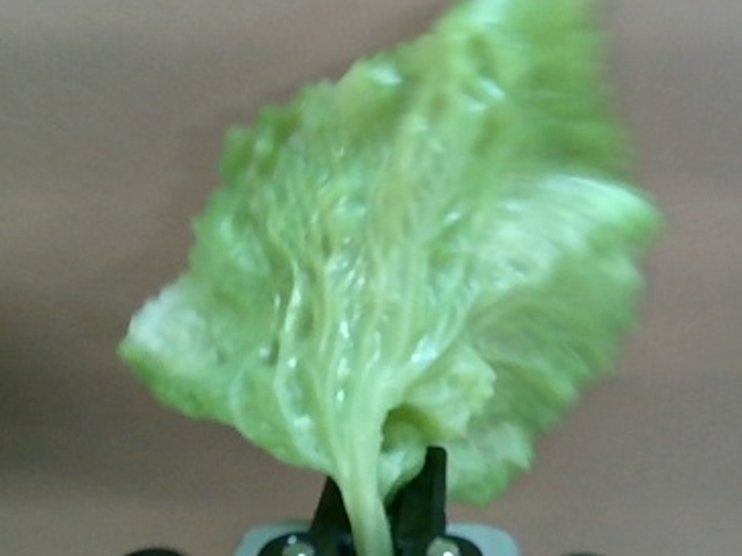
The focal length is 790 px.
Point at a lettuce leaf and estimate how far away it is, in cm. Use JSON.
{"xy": [411, 276], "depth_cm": 14.3}
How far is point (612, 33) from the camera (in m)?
0.174
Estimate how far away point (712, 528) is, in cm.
21.0
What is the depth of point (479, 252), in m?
0.151
